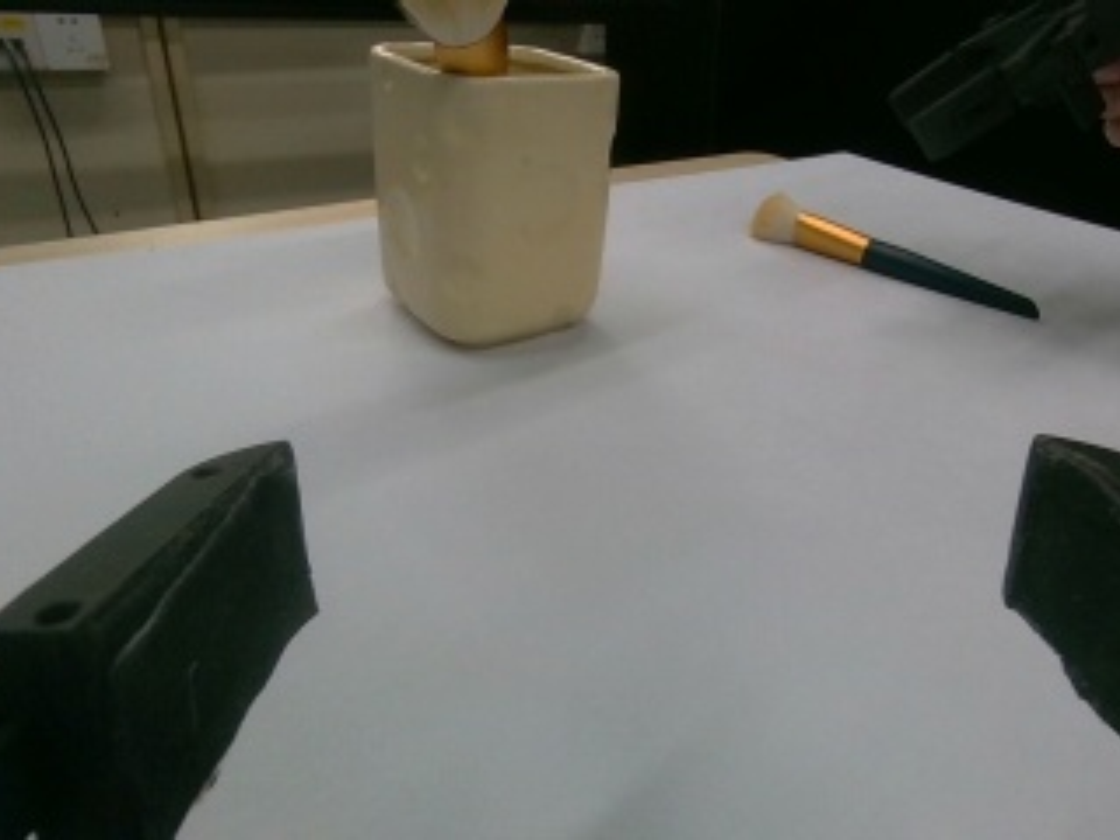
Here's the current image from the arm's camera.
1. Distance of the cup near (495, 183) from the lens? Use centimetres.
~28.3 cm
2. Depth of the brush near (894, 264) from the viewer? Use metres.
~0.436 m
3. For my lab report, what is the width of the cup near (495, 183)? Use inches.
~3.8 in
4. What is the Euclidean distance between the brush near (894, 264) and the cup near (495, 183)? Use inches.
~10.3 in
